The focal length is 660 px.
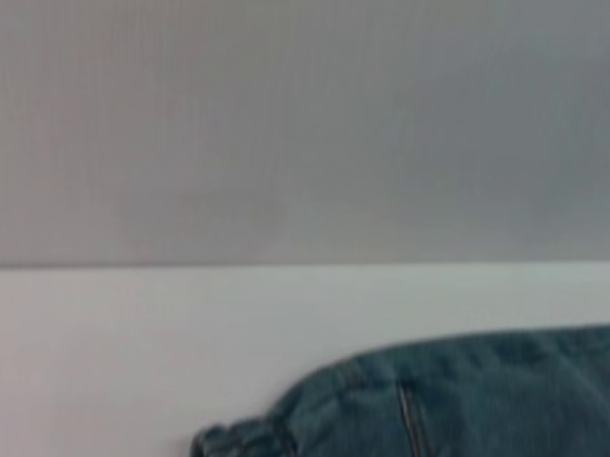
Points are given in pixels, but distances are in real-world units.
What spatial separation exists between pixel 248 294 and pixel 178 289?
0.044 meters

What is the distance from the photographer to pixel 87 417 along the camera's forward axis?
0.339 metres

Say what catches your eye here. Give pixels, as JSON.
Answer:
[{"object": "ruffled elastic band", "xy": [228, 449]}]

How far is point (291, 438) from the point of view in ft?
1.083

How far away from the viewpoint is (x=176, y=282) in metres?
0.421

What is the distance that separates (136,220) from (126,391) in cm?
10.6

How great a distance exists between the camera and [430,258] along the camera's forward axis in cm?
47.1

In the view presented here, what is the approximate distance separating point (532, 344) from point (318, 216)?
0.157 meters

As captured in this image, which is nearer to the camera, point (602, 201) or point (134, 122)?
point (134, 122)

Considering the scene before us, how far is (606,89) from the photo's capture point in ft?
1.319

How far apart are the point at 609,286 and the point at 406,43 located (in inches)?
9.86

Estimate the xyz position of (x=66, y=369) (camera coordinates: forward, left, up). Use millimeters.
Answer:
(358, 128, -76)

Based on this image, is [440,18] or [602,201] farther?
[602,201]

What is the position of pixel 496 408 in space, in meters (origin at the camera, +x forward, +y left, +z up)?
(0.373, -0.107, -0.101)

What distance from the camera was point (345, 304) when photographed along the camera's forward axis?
16.80 inches

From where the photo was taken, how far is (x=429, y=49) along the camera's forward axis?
1.196 feet

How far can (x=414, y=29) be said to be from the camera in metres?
0.355
